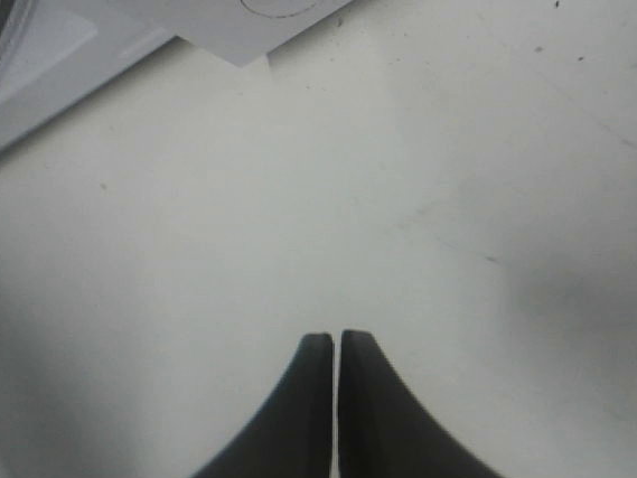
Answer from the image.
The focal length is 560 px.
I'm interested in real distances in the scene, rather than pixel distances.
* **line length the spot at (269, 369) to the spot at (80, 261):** 0.137 metres.
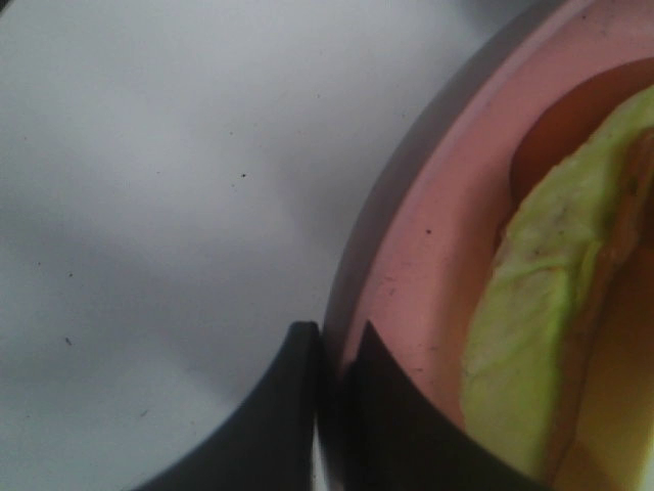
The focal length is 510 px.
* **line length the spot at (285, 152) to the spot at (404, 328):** 0.123 metres.
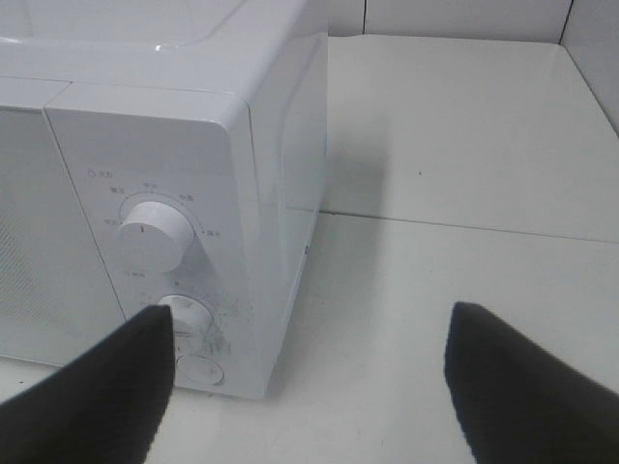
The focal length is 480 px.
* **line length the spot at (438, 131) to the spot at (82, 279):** 0.562 metres.
